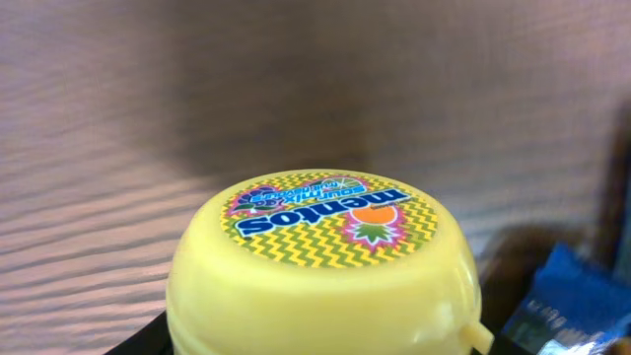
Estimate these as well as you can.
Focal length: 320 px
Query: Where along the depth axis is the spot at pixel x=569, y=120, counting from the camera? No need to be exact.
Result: Approx. 12 cm
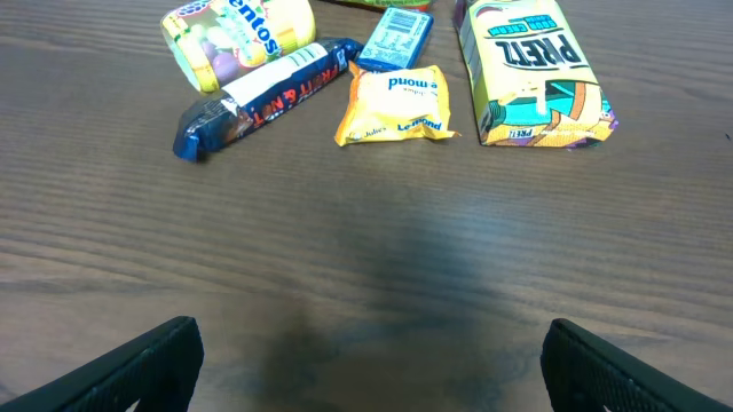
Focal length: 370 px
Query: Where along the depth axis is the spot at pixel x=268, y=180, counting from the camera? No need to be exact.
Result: Approx. 23 cm
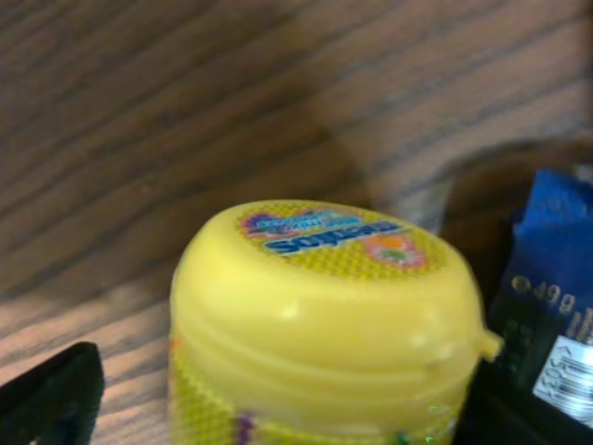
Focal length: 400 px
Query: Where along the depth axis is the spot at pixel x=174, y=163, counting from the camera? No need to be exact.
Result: Approx. 10 cm
